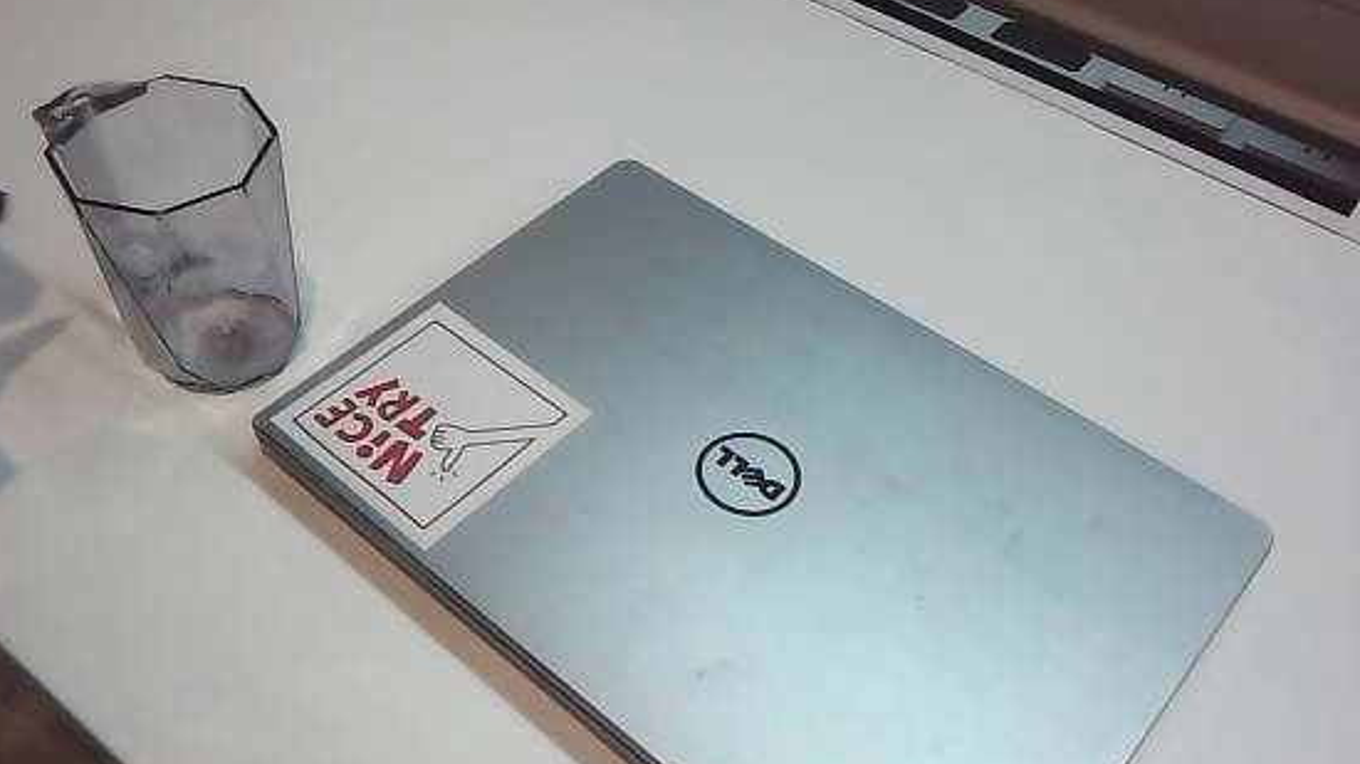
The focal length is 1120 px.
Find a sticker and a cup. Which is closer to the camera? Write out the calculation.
Sticker: pixel (426, 424), depth: about 44.2 cm
Cup: pixel (186, 228), depth: about 39.8 cm
Depths: 39.8 < 44.2
Closer: cup
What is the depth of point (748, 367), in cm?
46.1
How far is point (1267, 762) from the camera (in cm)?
38.5
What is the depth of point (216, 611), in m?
0.413
